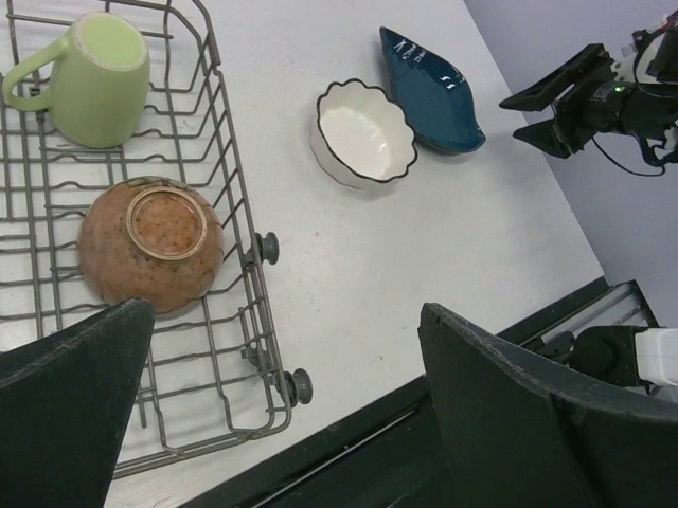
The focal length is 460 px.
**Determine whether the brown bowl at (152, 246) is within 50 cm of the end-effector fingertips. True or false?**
true

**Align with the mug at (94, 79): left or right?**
left

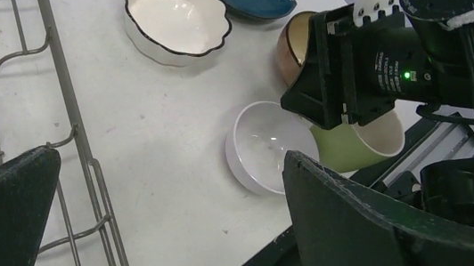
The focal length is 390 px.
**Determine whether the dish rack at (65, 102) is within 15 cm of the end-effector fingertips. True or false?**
false

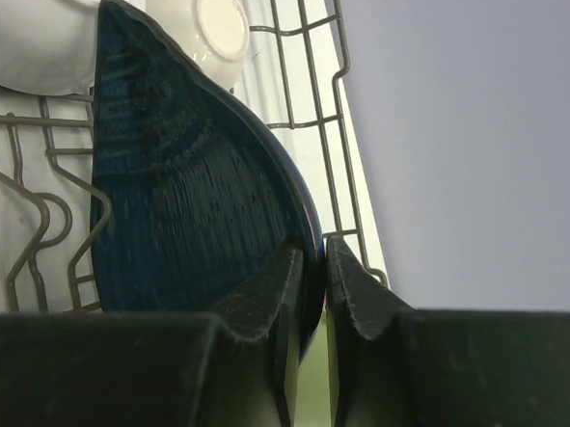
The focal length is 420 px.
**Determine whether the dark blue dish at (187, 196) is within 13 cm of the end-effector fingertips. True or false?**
true

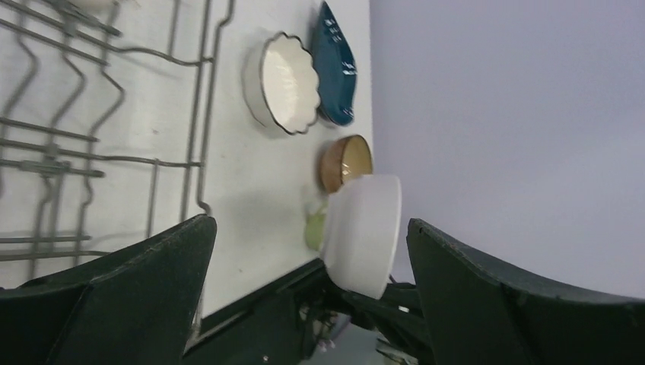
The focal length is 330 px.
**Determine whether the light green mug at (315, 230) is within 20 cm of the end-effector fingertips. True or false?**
false

